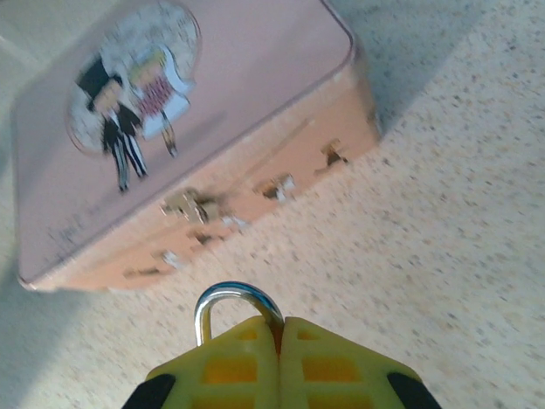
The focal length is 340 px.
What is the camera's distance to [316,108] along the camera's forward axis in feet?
0.559

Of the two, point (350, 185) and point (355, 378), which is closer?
point (355, 378)

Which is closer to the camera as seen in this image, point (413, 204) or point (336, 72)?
point (336, 72)

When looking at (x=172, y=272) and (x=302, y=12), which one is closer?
(x=302, y=12)

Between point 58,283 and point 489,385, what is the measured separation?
0.809ft

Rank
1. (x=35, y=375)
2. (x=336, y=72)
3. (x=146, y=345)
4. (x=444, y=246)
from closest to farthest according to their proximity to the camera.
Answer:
(x=336, y=72), (x=444, y=246), (x=146, y=345), (x=35, y=375)

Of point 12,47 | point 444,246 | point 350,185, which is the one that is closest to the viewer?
point 444,246

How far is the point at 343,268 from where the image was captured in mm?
214

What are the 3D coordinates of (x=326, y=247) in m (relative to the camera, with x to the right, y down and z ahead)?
(0.035, 0.028, 0.223)

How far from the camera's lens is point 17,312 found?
339 mm

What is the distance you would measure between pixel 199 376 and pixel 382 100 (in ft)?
0.727

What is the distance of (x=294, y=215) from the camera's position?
0.240 meters

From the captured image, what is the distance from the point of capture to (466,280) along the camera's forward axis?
183mm

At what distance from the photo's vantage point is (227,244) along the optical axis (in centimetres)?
25.6

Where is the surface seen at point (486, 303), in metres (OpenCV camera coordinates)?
(0.112, 0.052, 0.177)

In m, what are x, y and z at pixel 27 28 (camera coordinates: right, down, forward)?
(-0.377, -0.271, 0.529)

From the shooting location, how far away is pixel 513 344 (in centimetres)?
16.7

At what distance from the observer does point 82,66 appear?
254mm

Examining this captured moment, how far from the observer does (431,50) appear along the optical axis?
0.762 feet

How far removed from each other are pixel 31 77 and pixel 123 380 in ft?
1.446

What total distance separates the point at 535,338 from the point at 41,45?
2.084 ft

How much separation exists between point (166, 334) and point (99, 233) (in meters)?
0.104

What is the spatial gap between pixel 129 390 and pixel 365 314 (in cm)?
18.8
